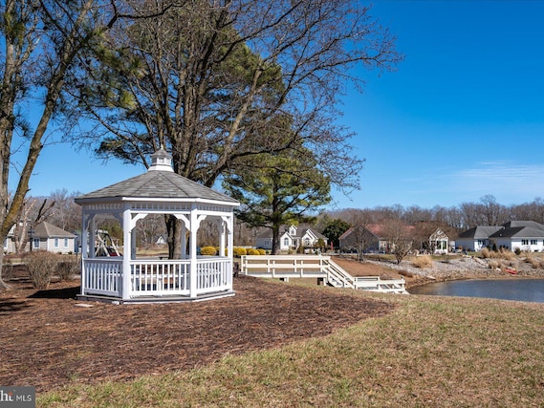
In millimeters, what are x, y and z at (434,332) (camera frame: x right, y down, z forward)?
(2784, 2211, 8223)

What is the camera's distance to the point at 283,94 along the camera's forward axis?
677 inches

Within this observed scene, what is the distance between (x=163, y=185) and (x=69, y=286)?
564cm

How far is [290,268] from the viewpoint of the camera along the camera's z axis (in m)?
23.5

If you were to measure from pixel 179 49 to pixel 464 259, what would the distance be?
1783 inches

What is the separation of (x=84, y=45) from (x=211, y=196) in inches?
186

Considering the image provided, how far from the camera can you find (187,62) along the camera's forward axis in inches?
664

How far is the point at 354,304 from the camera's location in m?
11.4

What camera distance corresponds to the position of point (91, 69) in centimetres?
1284

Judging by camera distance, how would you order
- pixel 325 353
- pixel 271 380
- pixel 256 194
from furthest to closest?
pixel 256 194
pixel 325 353
pixel 271 380

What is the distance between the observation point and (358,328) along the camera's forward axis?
8.56 m

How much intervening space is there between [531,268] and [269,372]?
170ft

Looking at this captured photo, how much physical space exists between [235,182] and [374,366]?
2146cm

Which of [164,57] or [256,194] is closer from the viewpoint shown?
[164,57]

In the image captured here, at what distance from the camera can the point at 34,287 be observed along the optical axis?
48.0 ft

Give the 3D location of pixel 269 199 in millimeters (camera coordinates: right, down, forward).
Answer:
(-184, -306, 30861)

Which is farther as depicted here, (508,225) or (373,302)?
(508,225)

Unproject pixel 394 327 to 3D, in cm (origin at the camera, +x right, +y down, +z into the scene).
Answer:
(221, 223, 868)

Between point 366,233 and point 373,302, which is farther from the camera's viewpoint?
point 366,233

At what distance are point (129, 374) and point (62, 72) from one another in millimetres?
9263

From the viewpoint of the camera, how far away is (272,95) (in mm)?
18813

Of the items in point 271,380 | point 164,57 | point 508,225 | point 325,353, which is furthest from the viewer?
point 508,225

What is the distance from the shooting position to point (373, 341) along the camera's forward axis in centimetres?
759
